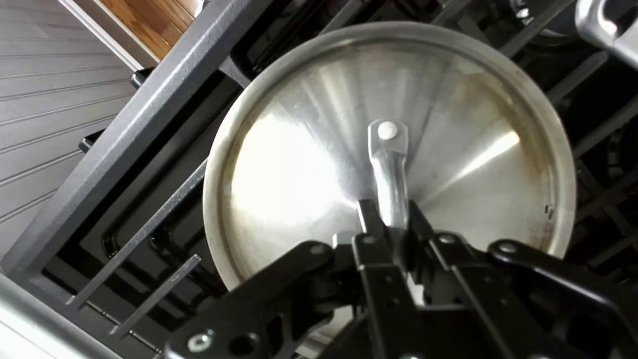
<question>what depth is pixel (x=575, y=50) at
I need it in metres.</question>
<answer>0.288 metres</answer>
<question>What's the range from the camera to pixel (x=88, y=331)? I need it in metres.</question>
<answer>0.382 metres</answer>
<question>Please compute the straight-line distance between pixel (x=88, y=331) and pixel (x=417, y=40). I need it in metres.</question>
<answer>0.420 metres</answer>
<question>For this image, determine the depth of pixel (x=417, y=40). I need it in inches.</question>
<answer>6.9 inches</answer>
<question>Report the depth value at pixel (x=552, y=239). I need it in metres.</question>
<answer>0.177 metres</answer>
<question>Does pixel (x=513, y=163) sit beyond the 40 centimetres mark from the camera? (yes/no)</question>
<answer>No</answer>
